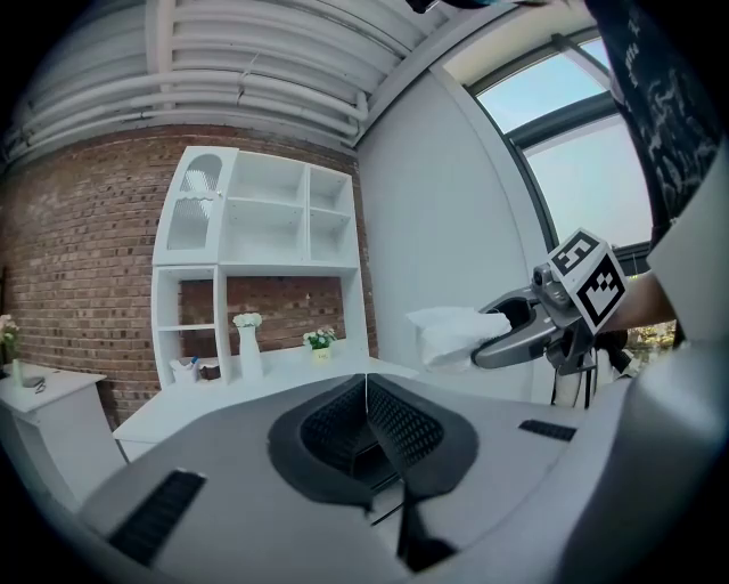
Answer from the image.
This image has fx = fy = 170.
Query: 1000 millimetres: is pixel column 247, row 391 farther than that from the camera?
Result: nope
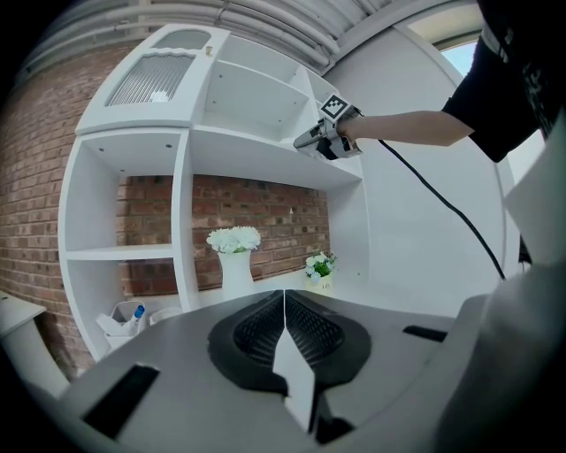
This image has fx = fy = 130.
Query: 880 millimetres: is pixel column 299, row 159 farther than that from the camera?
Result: nope
